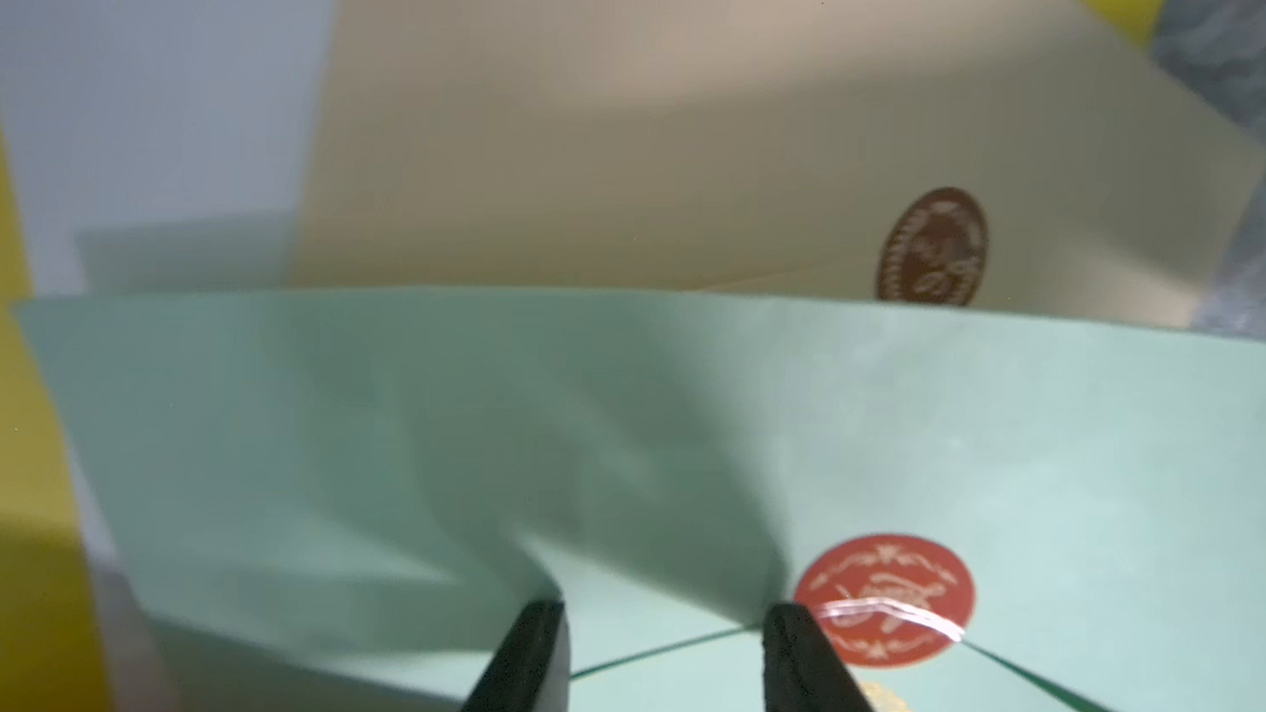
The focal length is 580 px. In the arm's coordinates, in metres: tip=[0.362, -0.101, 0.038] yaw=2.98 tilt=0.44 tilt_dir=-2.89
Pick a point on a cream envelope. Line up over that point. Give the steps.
Cream envelope: at (684, 33)
Going straight down, the gripper lands at: (641, 579)
Gap right in the picture ≈ 0.012 m
Gap up in the picture ≈ 0.088 m
Picture right, in the arm's axes = (cos(yaw), sin(yaw)) = (cos(2.98), sin(2.98)) = (-0.987, 0.161)
Picture up, in the arm's axes = (-sin(yaw), cos(yaw)) = (-0.161, -0.987)
Move = gap right · picture right + gap up · picture up = 0.012 · (-0.987, 0.161) + 0.088 · (-0.161, -0.987) = (-0.026, -0.085) m
Goal = tip + move = (0.362, -0.101) + (-0.026, -0.085) = (0.336, -0.186) m
Length of the move = √((-0.026)² + (-0.085)²) = 0.089 m
Lined up already (within 0.02 m)? 0.089 ≥ 0.02, so no
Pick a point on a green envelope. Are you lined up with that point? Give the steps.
Green envelope: at (1214, 514)
Going straight down, the gripper lands at: (641, 579)
Gap right in the picture ≈ 0.098 m
Gap up in the picture ≈ 0.011 m
Picture right, in the arm's axes = (cos(yaw), sin(yaw)) = (cos(2.98), sin(2.98)) = (-0.987, 0.161)
Picture up, in the arm's axes = (-sin(yaw), cos(yaw)) = (-0.161, -0.987)
Move = gap right · picture right + gap up · picture up = 0.098 · (-0.987, 0.161) + 0.011 · (-0.161, -0.987) = (-0.098, 0.005) m
Goal = tip + move = (0.362, -0.101) + (-0.098, 0.005) = (0.264, -0.096) m
Length of the move = √((-0.098)² + 0.005²) = 0.098 m
Lined up (within 0.02 m)? 0.098 ≥ 0.02, so no
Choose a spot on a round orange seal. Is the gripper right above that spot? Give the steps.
Round orange seal: at (900, 567)
Going straight down, the gripper lands at: (641, 579)
Gap right in the picture ≈ 0.050 m
Gap up in the picture ≈ -0.004 m
Picture right, in the arm's axes = (cos(yaw), sin(yaw)) = (cos(2.98), sin(2.98)) = (-0.987, 0.161)
Picture up, in the arm's axes = (-sin(yaw), cos(yaw)) = (-0.161, -0.987)
Move = gap right · picture right + gap up · picture up = 0.050 · (-0.987, 0.161) + (-0.004) · (-0.161, -0.987) = (-0.049, 0.012) m
Goal = tip + move = (0.362, -0.101) + (-0.049, 0.012) = (0.313, -0.089) m
Length of the move = √((-0.049)² + 0.012²) = 0.050 m
Lined up (within 0.02 m)? 0.050 ≥ 0.02, so no
